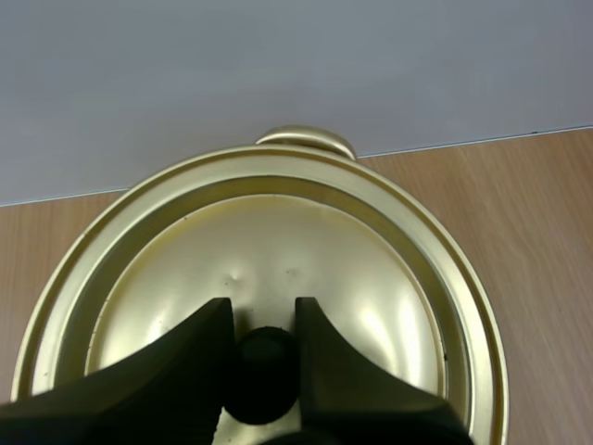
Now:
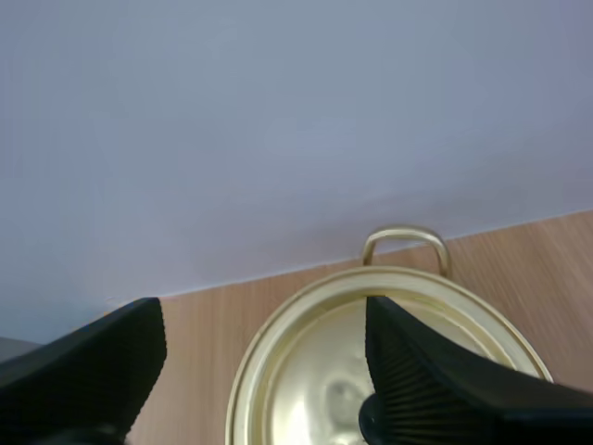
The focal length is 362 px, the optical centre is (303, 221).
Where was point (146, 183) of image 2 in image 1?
out of view
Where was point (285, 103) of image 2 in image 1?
out of view
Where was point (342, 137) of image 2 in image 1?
out of view
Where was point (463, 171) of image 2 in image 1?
[393, 53]
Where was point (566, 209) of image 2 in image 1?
[486, 137]
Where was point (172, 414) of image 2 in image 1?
out of view
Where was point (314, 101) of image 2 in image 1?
out of view
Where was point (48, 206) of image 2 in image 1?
out of view
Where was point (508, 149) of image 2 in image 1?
[452, 28]
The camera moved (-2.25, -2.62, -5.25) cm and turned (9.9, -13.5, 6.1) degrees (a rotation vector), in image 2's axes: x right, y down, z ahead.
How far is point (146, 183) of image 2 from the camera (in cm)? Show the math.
Same point in image 1: out of view, so can't triangulate
Depth ≈ 19.3 cm
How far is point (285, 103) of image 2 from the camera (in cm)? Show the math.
Same point in image 1: out of view, so can't triangulate
Depth ≈ 15.8 cm
